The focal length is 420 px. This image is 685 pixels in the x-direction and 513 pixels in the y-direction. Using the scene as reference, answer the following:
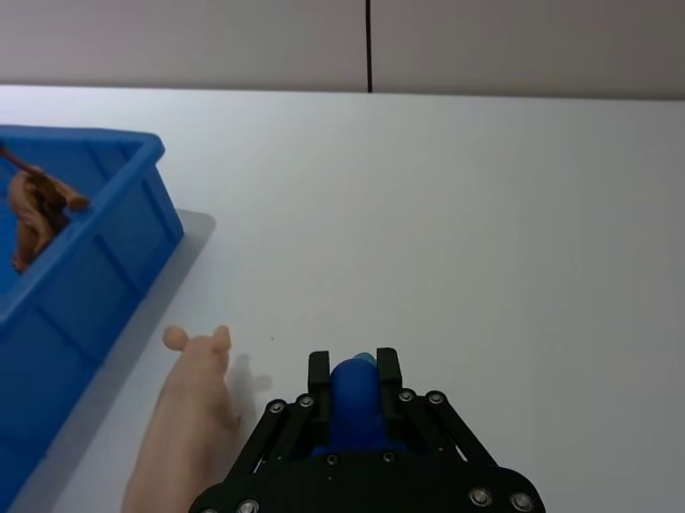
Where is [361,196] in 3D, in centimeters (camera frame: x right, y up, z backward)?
(1.5, 4.5, -31.2)

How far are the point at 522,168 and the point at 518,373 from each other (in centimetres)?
17.6

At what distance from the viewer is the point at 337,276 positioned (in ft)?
0.851

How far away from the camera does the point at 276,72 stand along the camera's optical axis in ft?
1.399

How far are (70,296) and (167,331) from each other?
5.9 cm

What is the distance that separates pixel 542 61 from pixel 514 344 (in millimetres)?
280

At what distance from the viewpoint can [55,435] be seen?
20.0 centimetres

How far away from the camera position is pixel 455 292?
9.66 inches

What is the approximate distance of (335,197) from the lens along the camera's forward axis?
31.3 centimetres

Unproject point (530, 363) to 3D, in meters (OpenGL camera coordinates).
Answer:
(0.096, -0.054, -0.212)

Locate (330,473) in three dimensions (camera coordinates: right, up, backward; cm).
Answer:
(-0.3, -5.5, -10.6)

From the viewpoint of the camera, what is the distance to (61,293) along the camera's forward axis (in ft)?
0.632

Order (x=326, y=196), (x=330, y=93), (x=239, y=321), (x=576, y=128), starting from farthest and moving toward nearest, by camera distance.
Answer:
(x=330, y=93)
(x=576, y=128)
(x=326, y=196)
(x=239, y=321)

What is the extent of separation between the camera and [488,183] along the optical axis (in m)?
0.311

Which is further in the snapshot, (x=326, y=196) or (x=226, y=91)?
(x=226, y=91)

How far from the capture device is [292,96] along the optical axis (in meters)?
0.420

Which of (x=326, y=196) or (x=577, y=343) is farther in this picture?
(x=326, y=196)

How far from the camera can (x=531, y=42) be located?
0.360 meters

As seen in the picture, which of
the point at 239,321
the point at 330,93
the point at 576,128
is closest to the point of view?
the point at 239,321

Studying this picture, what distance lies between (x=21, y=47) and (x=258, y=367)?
0.481 m

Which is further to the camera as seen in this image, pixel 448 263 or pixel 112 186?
pixel 448 263

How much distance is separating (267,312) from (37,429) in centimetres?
11.9

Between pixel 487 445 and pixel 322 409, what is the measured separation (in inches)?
3.47
